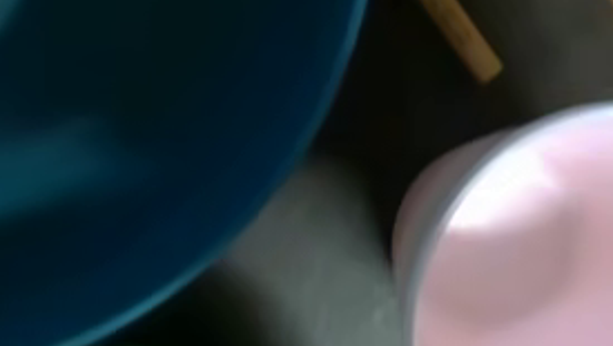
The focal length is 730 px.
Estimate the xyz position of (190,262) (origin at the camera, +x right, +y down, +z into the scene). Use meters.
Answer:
(-0.022, 0.018, 0.146)

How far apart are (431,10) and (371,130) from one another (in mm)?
35

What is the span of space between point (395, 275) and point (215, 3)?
0.273 ft

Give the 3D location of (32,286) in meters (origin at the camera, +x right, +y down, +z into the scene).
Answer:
(-0.060, 0.025, 0.167)

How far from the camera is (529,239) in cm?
17.3

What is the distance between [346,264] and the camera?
19.6cm

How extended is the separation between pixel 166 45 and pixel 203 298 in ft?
0.213

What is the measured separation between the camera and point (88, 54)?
0.188m

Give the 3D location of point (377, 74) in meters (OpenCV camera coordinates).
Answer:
(0.019, -0.025, 0.192)

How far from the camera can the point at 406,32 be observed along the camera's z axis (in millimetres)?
191

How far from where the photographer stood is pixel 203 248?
146 millimetres

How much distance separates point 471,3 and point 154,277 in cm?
10.7

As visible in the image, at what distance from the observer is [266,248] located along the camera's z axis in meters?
0.195

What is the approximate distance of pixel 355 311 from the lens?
0.197 metres

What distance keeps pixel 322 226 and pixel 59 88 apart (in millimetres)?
73

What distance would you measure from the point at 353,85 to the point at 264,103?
3.8 cm

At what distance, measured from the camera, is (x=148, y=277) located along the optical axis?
0.495 ft

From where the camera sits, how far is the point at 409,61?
0.629 ft
